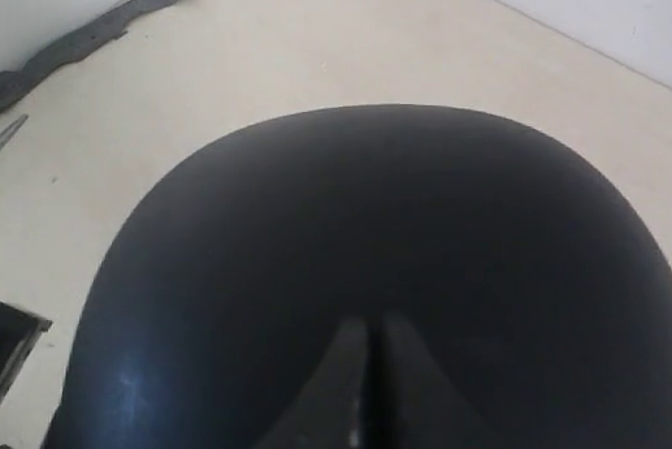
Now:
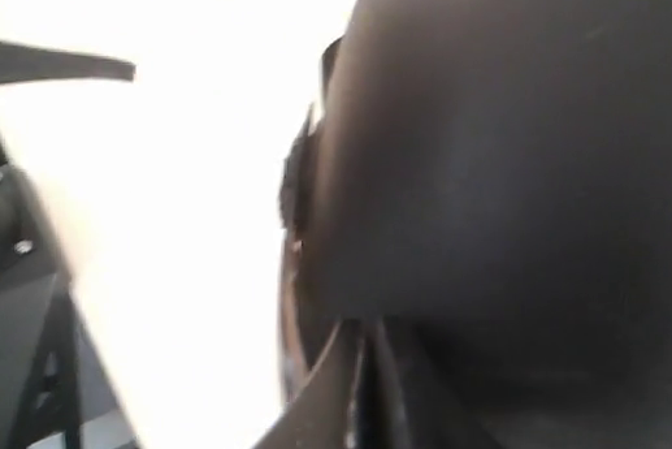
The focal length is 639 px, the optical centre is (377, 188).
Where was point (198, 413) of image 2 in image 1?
out of view
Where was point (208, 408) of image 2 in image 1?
out of view
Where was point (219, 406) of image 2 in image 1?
out of view
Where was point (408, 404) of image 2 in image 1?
on the gripper
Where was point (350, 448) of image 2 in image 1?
on the gripper
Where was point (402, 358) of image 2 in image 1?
on the gripper
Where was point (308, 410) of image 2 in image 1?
on the gripper
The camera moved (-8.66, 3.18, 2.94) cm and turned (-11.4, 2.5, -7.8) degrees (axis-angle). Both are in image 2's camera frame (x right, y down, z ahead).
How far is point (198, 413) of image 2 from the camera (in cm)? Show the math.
In image 1: out of view, so can't triangulate
Estimated depth: about 45.4 cm
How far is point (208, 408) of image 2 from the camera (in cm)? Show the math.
In image 1: out of view, so can't triangulate
Estimated depth: about 45.5 cm
